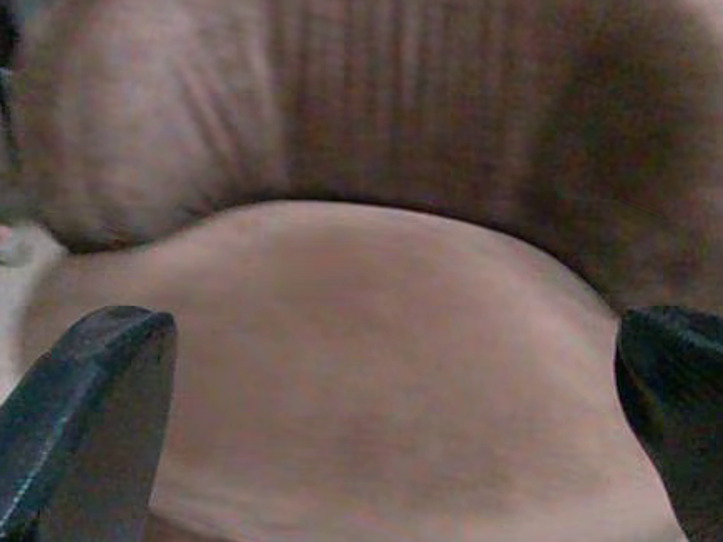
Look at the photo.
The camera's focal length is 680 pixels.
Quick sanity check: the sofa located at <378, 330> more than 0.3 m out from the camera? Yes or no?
Yes.
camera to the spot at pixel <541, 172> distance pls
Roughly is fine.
0.82 m.
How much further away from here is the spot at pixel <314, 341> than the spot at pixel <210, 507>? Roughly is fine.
0.09 m.
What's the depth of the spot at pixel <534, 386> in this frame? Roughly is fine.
0.61 m.
